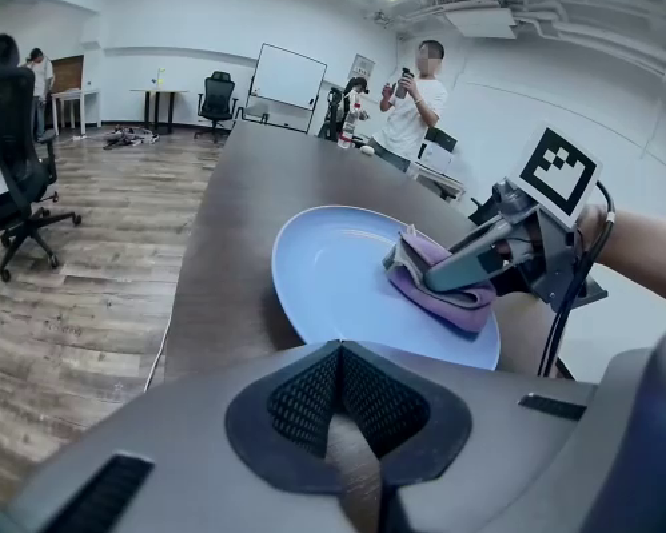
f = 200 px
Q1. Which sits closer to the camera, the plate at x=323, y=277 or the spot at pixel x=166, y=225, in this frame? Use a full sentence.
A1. In this photo, of the plate at x=323, y=277 and the spot at pixel x=166, y=225, the one closer to the camera is the plate at x=323, y=277.

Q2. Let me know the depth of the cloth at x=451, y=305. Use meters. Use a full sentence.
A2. Seen from the camera, the cloth at x=451, y=305 lies at a depth of 0.186m.

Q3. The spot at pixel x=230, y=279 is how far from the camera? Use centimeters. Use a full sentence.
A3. The z-distance from the camera to the spot at pixel x=230, y=279 is 16.7cm.

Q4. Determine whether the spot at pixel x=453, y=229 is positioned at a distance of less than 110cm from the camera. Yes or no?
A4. yes

